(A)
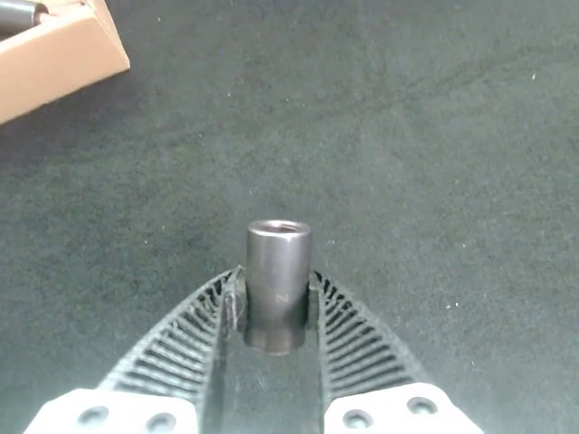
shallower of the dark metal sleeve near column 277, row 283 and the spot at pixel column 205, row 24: the dark metal sleeve near column 277, row 283
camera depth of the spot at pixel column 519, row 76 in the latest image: 219mm
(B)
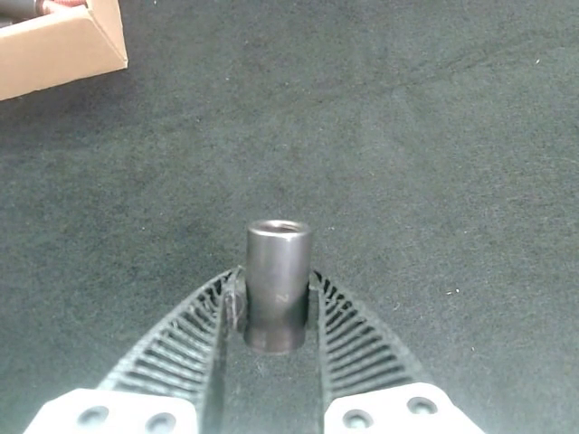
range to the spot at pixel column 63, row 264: 201mm
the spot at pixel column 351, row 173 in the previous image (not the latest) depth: 209mm
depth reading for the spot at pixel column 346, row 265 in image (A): 195mm
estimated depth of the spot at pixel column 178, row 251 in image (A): 203mm
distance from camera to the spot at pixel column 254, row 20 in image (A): 241mm
